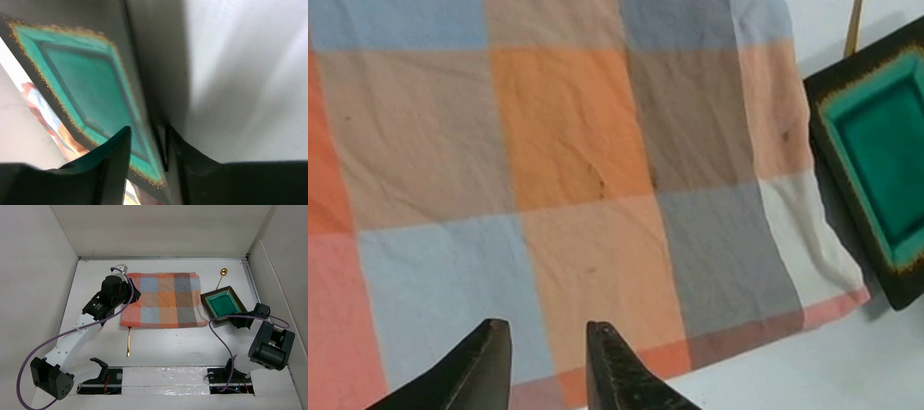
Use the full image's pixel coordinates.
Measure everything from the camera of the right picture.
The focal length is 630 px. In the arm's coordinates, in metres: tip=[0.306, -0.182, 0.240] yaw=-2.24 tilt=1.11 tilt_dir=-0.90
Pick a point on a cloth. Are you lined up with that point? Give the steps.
Cloth: at (452, 127)
Spot straight below the gripper: (387, 353)
Error right in the image ≈ 0.032 m
Error up in the image ≈ 0.136 m
Image right, in the arm's axes = (cos(yaw), sin(yaw)) = (cos(-2.24), sin(-2.24)) = (-0.620, -0.784)
Image up, in the arm's axes = (-sin(yaw), cos(yaw)) = (0.784, -0.620)
Move = error right × image right + error up × image up = 0.032 × (-0.620, -0.784) + 0.136 × (0.784, -0.620) = (0.087, -0.109) m
Goal = tip + move = (0.306, -0.182) + (0.087, -0.109) = (0.393, -0.291) m
Length of the move = √(0.087² + (-0.109)²) = 0.139 m
Lined up (within 0.02 m)? 0.139 ≥ 0.02, so no
